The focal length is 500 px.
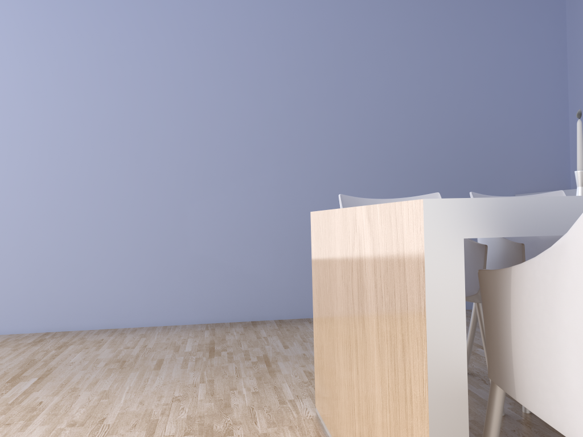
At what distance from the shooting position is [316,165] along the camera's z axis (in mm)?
3558

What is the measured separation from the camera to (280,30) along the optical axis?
353 centimetres

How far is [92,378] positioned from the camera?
2.27 meters

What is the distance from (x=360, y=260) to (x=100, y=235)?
2579 millimetres

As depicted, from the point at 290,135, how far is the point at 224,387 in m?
1.94

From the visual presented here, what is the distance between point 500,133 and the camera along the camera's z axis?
148 inches

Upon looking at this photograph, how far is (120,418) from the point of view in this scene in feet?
5.89

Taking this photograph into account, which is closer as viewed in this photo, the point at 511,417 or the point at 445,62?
the point at 511,417

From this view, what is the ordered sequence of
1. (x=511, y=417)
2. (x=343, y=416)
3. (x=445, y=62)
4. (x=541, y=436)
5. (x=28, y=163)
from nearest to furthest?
(x=343, y=416), (x=541, y=436), (x=511, y=417), (x=28, y=163), (x=445, y=62)

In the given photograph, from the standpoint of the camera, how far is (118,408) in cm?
189

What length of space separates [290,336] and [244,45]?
1.98 m

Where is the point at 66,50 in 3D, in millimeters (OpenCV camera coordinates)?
(-1480, -1102, 3318)

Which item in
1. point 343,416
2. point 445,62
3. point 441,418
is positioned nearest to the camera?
point 441,418

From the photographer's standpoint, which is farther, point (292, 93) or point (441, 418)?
point (292, 93)

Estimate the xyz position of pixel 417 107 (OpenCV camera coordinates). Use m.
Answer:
(0.92, -0.80, 3.67)

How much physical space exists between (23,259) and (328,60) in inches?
96.5

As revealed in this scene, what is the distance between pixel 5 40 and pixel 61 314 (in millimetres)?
1812

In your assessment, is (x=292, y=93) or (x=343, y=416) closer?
(x=343, y=416)

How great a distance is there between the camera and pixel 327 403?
1.61 metres

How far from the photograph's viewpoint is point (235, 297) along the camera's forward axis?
11.4 ft

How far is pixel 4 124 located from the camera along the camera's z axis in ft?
10.7

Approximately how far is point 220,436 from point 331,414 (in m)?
0.37

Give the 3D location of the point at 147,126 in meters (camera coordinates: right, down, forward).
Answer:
(-0.97, -0.62, 3.39)
